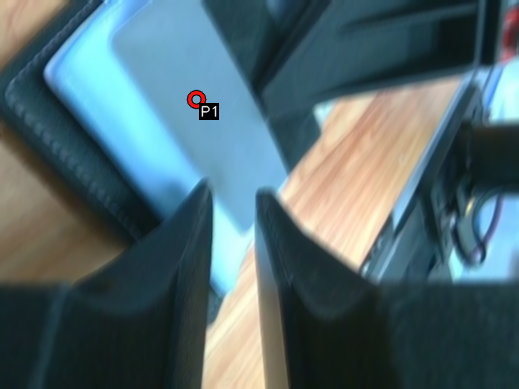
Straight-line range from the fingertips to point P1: 3 cm.
